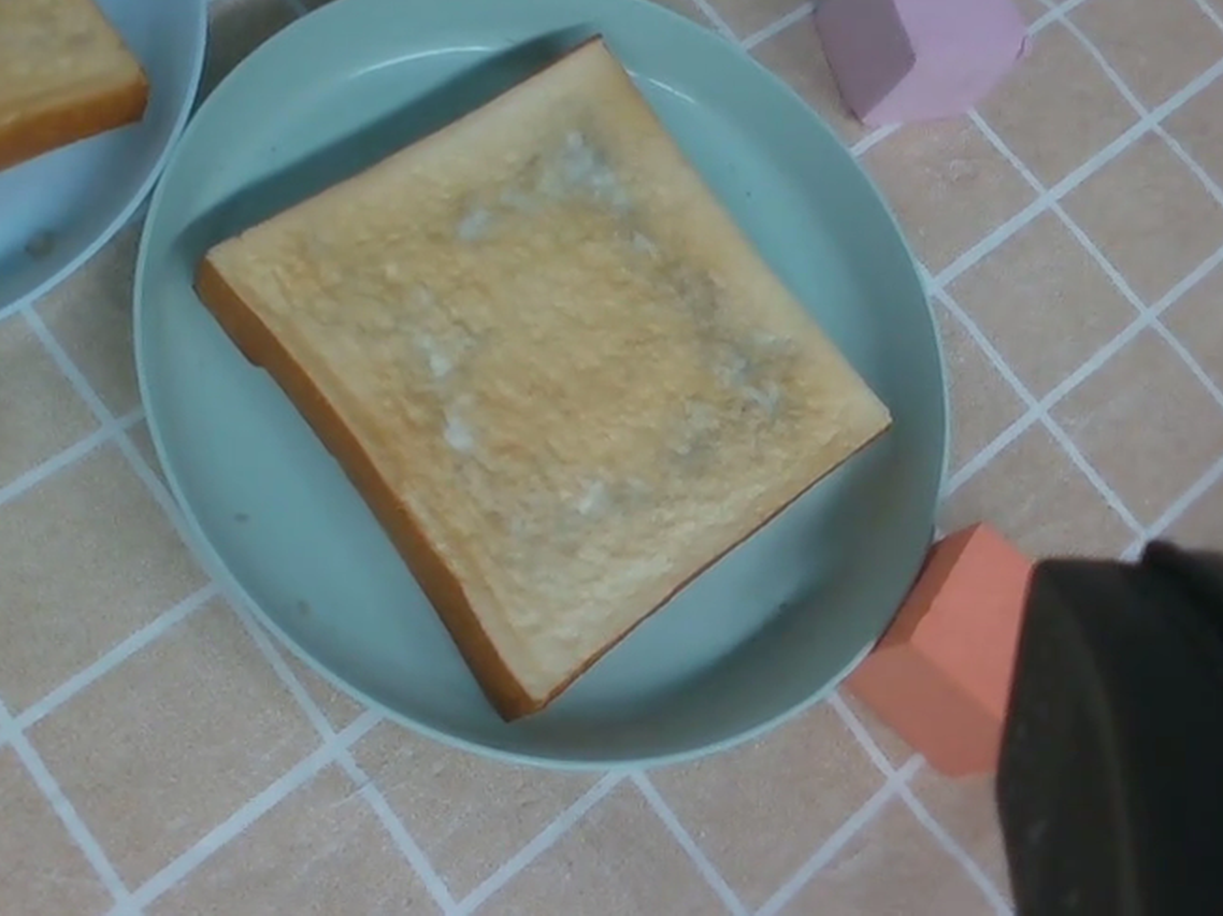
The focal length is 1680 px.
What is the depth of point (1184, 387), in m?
0.437
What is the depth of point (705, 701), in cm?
35.2
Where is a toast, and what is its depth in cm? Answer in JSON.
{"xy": [545, 374], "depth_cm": 36.5}
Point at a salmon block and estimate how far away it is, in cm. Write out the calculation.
Pixel: (947, 645)
Edge pixels: (908, 743), (1029, 558)
Span in pixels = √((1029 - 908)² + (743 - 558)²) = 221 px
True span ≈ 4.7 cm
Depth = focal length · true span / span in pixels = 1680 · 4.7 / 221 = 35.7 cm
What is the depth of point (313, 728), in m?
0.333
